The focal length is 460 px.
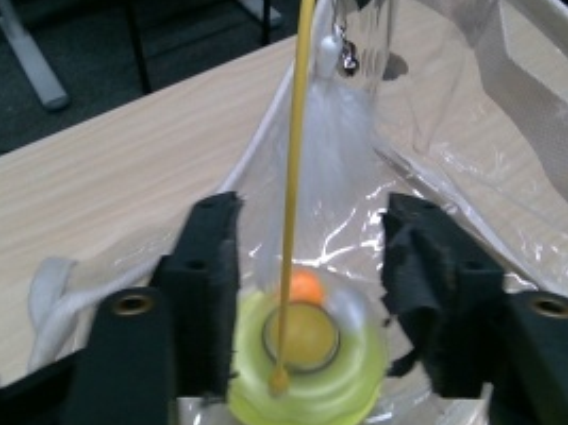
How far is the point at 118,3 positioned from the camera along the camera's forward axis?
1643 mm

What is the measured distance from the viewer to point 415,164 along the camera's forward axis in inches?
13.91

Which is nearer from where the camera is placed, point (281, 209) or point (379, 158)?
point (281, 209)

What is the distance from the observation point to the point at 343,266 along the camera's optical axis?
0.312 metres

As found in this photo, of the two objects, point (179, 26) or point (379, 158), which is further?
point (179, 26)

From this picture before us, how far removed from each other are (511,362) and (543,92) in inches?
5.92

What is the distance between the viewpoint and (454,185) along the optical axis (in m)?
0.341

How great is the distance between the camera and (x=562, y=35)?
0.145 metres

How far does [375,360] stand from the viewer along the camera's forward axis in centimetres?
22.3

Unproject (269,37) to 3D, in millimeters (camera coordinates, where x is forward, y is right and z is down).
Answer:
(1512, -50, -578)

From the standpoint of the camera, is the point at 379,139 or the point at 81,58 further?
the point at 81,58

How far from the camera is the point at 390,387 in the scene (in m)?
0.265

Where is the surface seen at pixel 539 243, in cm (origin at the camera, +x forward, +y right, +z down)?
(32.4, 17.7, 2.1)

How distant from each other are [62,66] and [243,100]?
1.268m

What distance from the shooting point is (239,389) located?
0.214 m

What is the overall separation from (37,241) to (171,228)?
9.2 cm

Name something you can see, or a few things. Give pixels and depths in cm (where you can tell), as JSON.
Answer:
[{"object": "thin yellow stick", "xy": [294, 166]}, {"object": "bag", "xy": [462, 145], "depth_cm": 37.9}, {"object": "white tuft", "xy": [332, 132]}, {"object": "small metal bell", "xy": [347, 54]}, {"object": "yellow-green toy", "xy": [305, 364], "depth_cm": 21.3}]

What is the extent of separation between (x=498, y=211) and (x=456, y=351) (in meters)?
0.292
